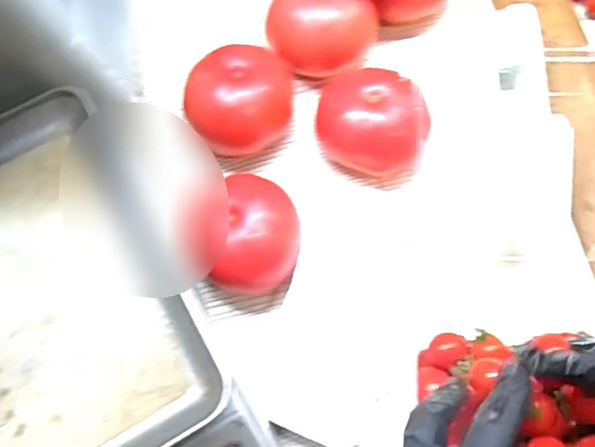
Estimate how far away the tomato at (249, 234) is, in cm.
39.1
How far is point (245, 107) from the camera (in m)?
0.420
